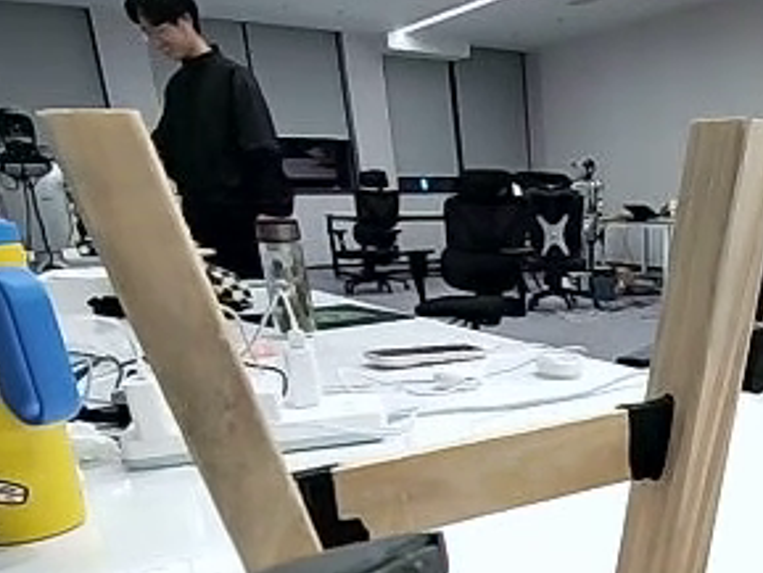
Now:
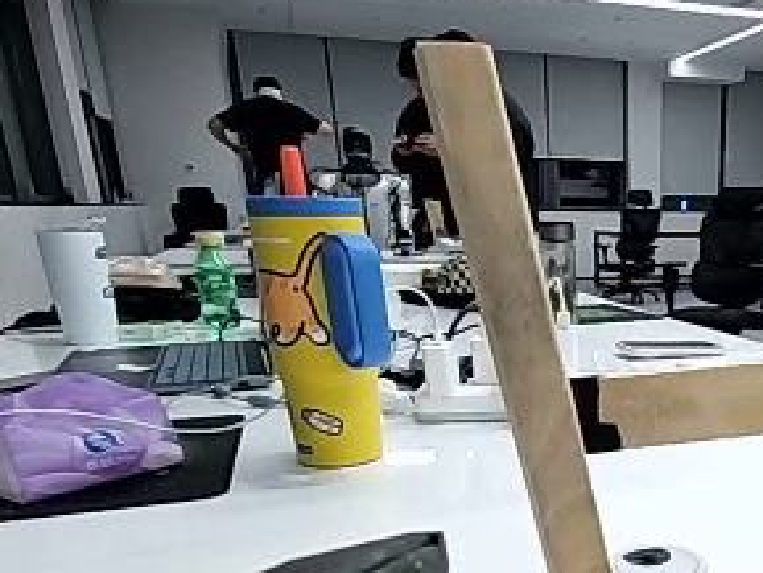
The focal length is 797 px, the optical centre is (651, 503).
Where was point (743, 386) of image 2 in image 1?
[498, 460]
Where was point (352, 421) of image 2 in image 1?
[39, 485]
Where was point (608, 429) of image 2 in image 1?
[350, 524]
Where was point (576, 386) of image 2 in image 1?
[306, 485]
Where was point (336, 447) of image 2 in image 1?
[22, 519]
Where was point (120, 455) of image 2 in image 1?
out of view
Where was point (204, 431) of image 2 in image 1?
out of view
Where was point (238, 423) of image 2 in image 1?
out of view
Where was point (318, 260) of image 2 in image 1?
out of view
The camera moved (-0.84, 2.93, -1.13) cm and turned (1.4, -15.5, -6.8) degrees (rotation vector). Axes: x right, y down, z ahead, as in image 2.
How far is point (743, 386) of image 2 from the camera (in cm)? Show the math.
Same point in image 1: (498, 460)
Lens distortion: small
Corrected for the turn = (498, 460) rotated by (-1.4, 15.5, 6.8) degrees = (720, 475)
Disparity in y = 475 - 386 = 89 px
Pixels from centre = 475 - 503 = -28 px
Depth = (focal length * move down - pixels from centre * move ahead) / disparity = (797 * 2.93 - (-28) * (-1.13)) / 89 = (2335.21 - 31.64) / 89 = 2303.57 / 89 = 25.9 cm
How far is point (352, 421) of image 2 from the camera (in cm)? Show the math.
Same point in image 1: (39, 485)
Lens distortion: small
Corrected for the turn = (39, 485) rotated by (-1.4, 15.5, 6.8) degrees = (333, 456)
Disparity in y = 456 - 421 = 35 px
Pixels from centre = 456 - 503 = -47 px
Depth = (focal length * move down - pixels from centre * move ahead) / disparity = (797 * 2.93 - (-47) * (-1.13)) / 35 = (2335.21 - 53.11) / 35 = 2282.1 / 35 = 65.2 cm
